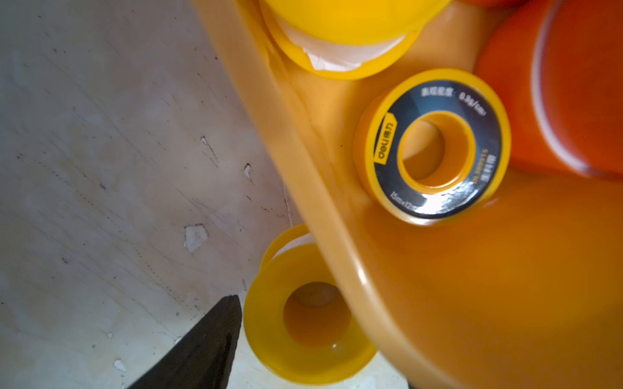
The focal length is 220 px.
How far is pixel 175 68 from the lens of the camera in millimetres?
93

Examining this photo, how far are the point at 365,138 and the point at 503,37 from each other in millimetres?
61

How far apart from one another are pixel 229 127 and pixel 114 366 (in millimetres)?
132

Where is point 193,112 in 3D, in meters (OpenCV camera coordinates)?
(-0.052, -0.031, 0.095)

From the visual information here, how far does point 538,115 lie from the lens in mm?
72

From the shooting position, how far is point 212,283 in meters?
0.107

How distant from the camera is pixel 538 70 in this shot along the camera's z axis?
69 millimetres

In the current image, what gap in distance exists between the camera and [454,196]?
0.084 meters

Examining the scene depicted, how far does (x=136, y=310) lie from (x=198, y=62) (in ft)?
0.380

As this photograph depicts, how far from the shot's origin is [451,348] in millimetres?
49

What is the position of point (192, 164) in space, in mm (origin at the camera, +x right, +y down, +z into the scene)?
(-55, -10, 99)

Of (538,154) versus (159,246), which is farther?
(159,246)

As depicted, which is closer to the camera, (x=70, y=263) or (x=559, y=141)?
(x=559, y=141)

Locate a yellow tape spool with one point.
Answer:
(303, 316)

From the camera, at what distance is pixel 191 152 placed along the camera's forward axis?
9.8 centimetres

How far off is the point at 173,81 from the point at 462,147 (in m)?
0.122

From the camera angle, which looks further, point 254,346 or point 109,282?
point 109,282

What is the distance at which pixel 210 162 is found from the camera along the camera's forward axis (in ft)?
0.324
